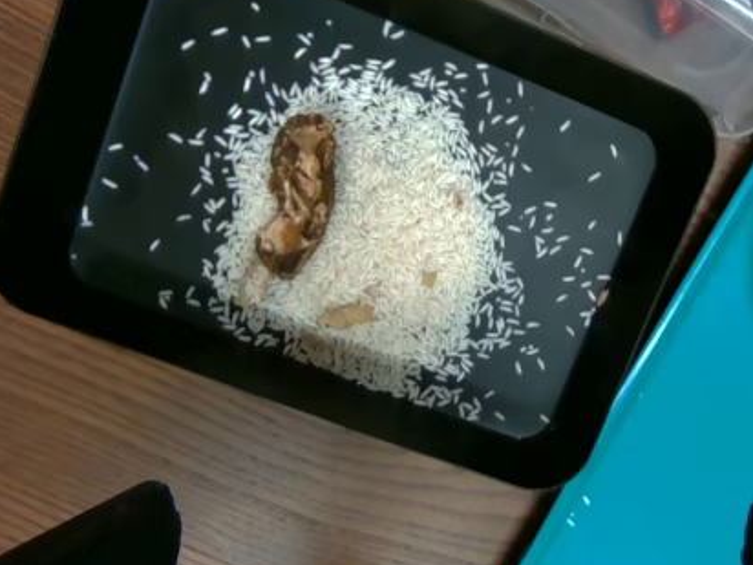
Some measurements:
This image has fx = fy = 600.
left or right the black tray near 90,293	left
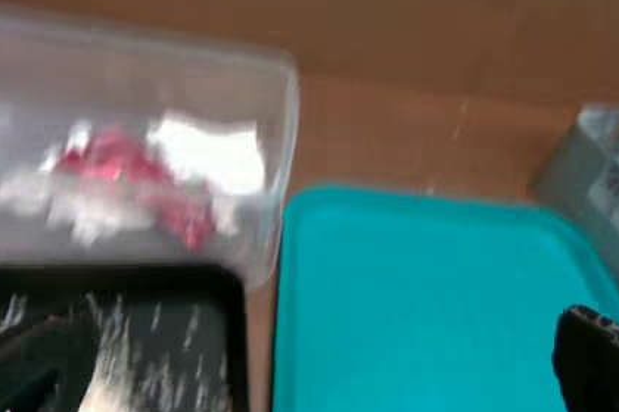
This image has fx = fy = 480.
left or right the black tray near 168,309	left
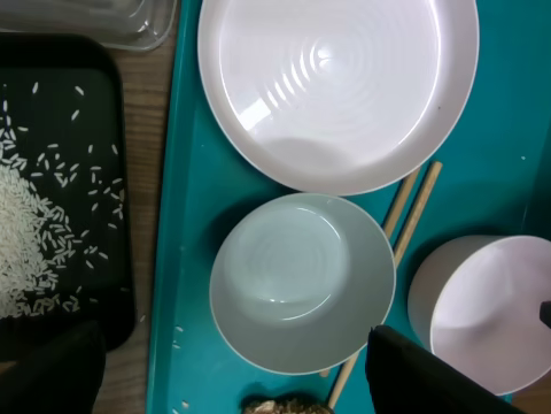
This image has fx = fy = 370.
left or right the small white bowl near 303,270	right
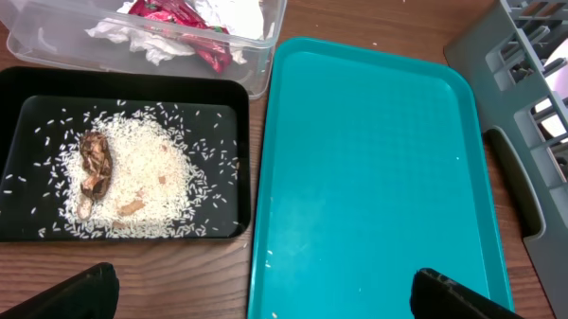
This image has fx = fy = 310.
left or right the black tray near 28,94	left
